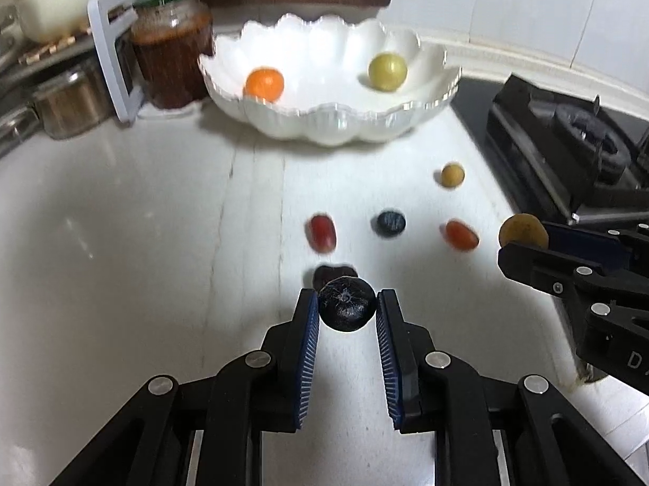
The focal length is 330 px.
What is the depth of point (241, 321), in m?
0.19
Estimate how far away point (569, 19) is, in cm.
41.6
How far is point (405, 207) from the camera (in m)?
0.27
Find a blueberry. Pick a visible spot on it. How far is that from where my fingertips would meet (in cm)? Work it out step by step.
Where the fingertips would meet: at (345, 300), depth ≈ 13.1 cm
Blueberry: at (347, 304), depth ≈ 11.4 cm
Forward = object depth - fingertip depth = 11.4 - 13.1 = -1.7 cm
Right of the fingertips ≈ 0.0 cm
Down from the fingertips ≈ -0.3 cm
Total distance = √(forward² + right² + down²) = √((-1.7)² + 0.0² + (-0.3)²) = 1.7 cm
